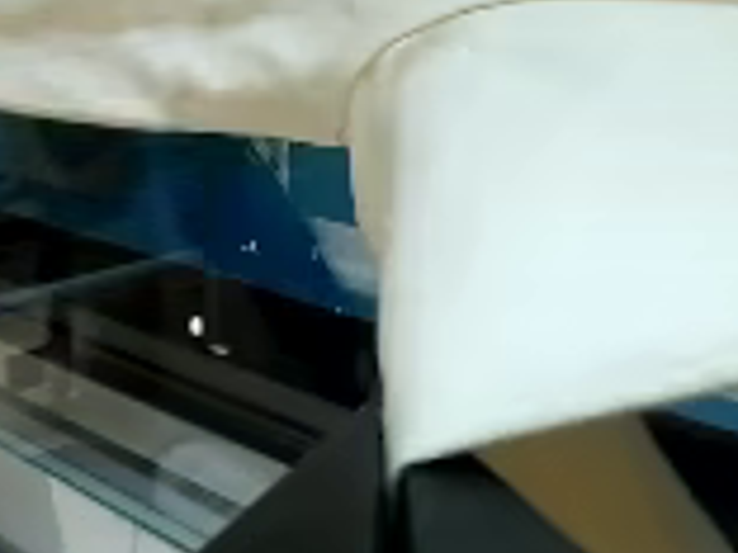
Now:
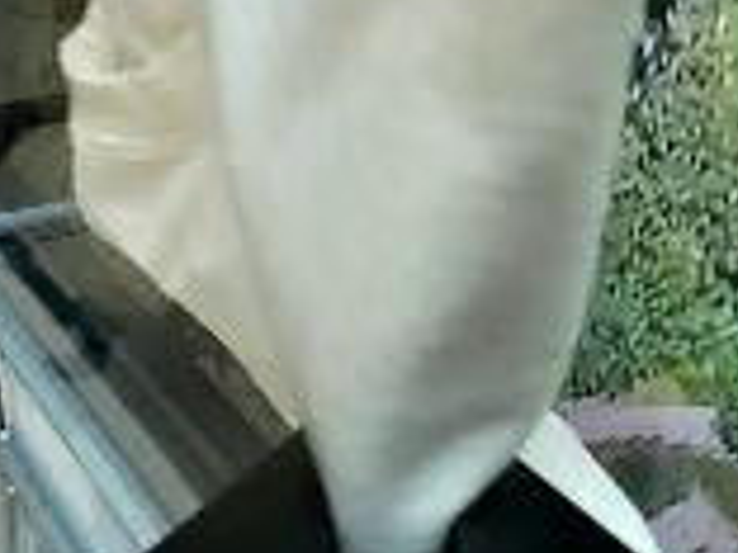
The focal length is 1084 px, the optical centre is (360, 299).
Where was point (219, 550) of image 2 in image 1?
on the gripper
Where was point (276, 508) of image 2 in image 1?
on the gripper
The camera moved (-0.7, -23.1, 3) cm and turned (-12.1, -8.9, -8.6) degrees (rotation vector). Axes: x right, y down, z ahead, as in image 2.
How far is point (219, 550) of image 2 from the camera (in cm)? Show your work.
In image 1: it moves with the camera, so can't triangulate
Estimated depth: about 11.4 cm
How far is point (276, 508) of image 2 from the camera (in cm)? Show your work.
In image 1: it moves with the camera, so can't triangulate
Estimated depth: about 12.7 cm
